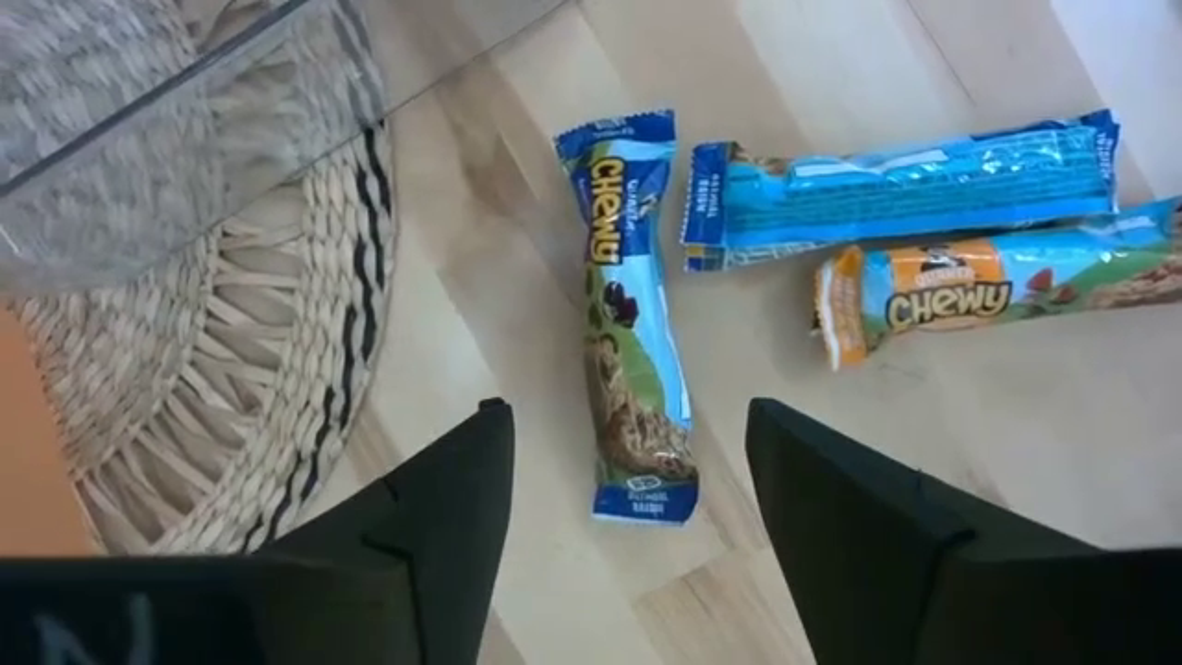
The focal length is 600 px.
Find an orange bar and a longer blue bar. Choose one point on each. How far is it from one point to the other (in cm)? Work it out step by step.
Orange bar: pixel (1007, 278), depth ≈ 17.5 cm
Longer blue bar: pixel (905, 185), depth ≈ 17.8 cm
Offset across the image ≈ 4.0 cm
Depth offset = 17.8 - 17.5 = 0.3 cm
Straight-line distance = sqrt(offset across the image^2 + depth offset^2) = sqrt(4.0^2 + 0.3^2) = 4.0 cm
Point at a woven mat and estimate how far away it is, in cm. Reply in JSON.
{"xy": [205, 351], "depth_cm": 21.4}
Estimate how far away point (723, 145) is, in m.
0.191
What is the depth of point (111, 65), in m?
0.207
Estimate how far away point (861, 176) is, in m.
0.178
